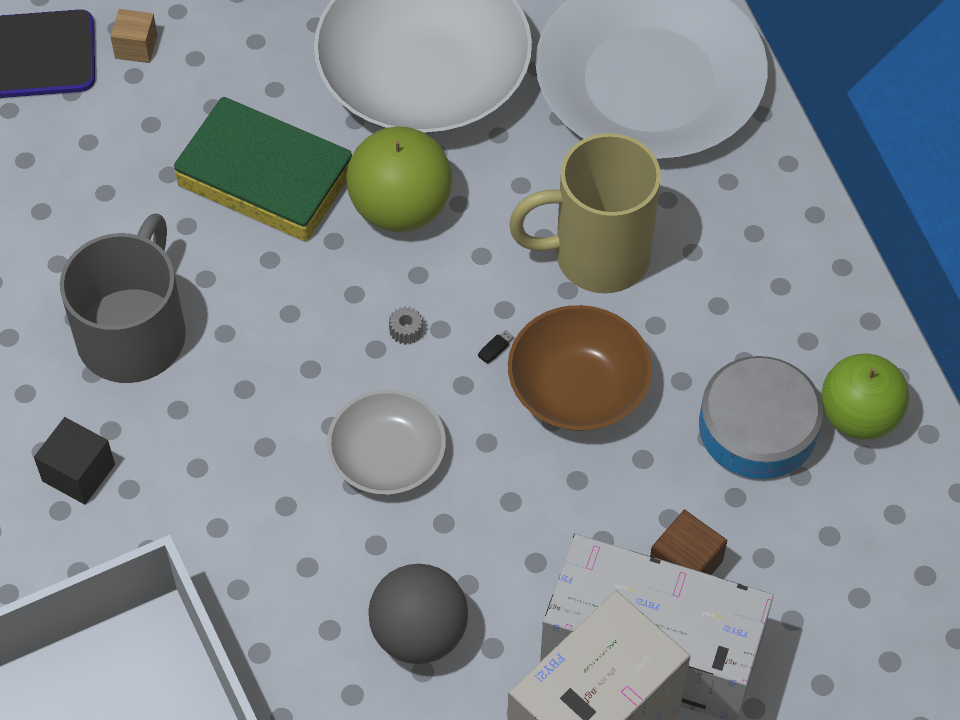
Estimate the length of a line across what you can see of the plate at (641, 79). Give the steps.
Actual size ≈ 17.6 cm
Endpoints: (538, 79), (766, 79)
Size in the image = 766 − 538 = 228 px
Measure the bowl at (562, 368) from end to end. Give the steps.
Actual size ≈ 10.2 cm
Endpoints: (508, 368), (651, 368)
Size in the image = 651 − 508 = 143 px
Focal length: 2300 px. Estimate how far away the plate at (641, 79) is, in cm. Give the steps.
Depth = focal length × actual size ÷ size in the image = 2300 × 17.6 ÷ 228 = 177.5 cm
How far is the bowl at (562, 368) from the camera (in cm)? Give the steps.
Depth = focal length × actual size ÷ size in the image = 2300 × 10.2 ÷ 143 = 164.1 cm
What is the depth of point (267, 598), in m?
1.577
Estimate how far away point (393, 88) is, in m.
1.791
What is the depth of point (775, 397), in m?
1.618
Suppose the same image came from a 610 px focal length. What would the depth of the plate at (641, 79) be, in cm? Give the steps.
Depth = focal length × actual size ÷ size in the image = 610 × 17.6 ÷ 228 = 47.1 cm
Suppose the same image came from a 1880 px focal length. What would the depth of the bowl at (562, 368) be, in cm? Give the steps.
Depth = focal length × actual size ÷ size in the image = 1880 × 10.2 ÷ 143 = 134.1 cm
